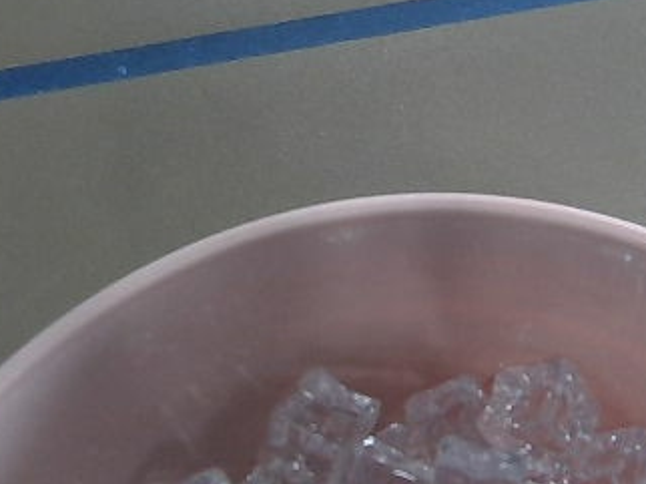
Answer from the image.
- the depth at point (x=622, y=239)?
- 159 millimetres
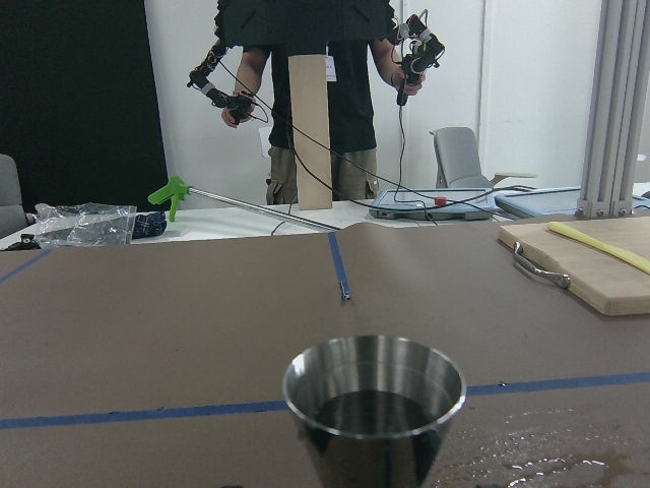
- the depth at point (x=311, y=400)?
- 140 millimetres
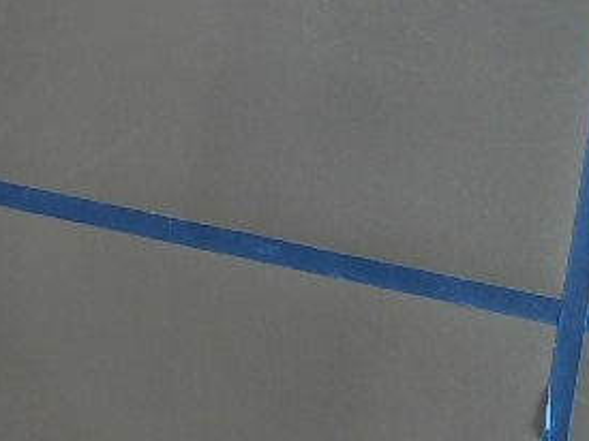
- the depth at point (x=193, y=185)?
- 398 millimetres
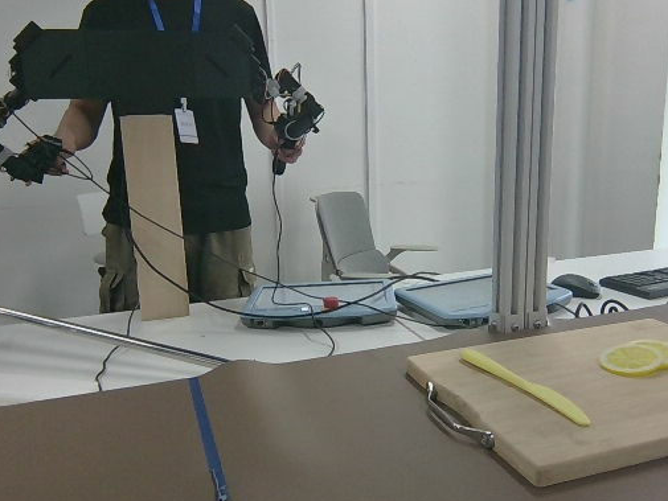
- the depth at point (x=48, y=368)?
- 988 millimetres
